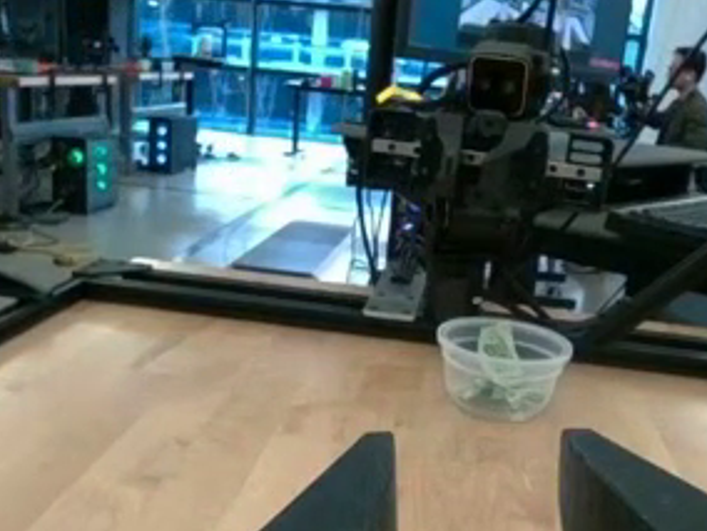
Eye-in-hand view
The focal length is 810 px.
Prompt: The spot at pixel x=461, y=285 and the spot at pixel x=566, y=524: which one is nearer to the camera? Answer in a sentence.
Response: Measured from the camera, the closer of the spot at pixel x=461, y=285 and the spot at pixel x=566, y=524 is the spot at pixel x=566, y=524.

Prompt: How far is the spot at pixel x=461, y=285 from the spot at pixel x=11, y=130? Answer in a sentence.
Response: The distance from the spot at pixel x=461, y=285 to the spot at pixel x=11, y=130 is 428.4 cm.

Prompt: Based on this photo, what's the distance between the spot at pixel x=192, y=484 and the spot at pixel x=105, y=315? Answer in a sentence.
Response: Going straight from the spot at pixel x=192, y=484 to the spot at pixel x=105, y=315 covers 32.5 cm.

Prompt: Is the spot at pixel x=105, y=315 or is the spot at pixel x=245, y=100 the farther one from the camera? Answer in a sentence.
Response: Measured from the camera, the farther of the spot at pixel x=105, y=315 and the spot at pixel x=245, y=100 is the spot at pixel x=245, y=100.

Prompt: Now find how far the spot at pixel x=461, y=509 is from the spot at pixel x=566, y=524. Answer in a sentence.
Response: In the real scene, the spot at pixel x=566, y=524 and the spot at pixel x=461, y=509 are separated by 39.1 cm, point to point.

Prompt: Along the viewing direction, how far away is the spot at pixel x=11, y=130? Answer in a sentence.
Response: The distance from the camera to the spot at pixel x=11, y=130 is 450.9 cm.

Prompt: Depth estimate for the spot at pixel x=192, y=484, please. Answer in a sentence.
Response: The range from the camera to the spot at pixel x=192, y=484 is 48.0 cm.

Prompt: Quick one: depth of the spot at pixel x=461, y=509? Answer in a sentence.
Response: The spot at pixel x=461, y=509 is at a depth of 47.1 cm.

